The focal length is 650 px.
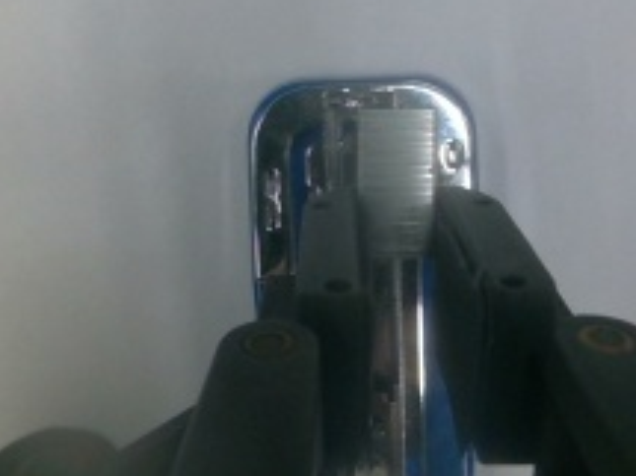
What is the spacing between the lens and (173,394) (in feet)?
0.583

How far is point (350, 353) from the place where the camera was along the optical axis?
0.249ft

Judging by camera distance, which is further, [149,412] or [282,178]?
[149,412]

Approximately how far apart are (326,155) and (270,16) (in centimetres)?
4.7

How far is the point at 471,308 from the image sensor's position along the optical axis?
0.262 ft

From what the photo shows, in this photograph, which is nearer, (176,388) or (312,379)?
(312,379)

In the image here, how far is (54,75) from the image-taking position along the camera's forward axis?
0.173 meters

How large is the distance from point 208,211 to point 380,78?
57 millimetres

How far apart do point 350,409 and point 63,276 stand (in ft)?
0.410

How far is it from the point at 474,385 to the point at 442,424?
77mm

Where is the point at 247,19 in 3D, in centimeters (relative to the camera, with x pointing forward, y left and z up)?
(16.7, 1.9, 5.8)

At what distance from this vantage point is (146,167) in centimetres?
17.3

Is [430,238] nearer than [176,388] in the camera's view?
Yes

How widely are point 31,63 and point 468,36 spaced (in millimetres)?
117

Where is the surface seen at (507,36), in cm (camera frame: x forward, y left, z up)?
(16.2, -4.9, 5.2)

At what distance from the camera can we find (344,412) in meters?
0.076

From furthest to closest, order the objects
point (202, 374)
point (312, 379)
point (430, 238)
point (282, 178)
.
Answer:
1. point (202, 374)
2. point (282, 178)
3. point (430, 238)
4. point (312, 379)

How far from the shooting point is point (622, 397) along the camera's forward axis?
61 millimetres

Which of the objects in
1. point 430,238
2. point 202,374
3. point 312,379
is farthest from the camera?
point 202,374

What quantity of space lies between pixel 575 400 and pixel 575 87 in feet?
0.392

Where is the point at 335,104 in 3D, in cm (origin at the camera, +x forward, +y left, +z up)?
(15.0, -0.4, 3.1)

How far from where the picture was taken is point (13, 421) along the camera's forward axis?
0.598 ft

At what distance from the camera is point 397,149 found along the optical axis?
10.2cm
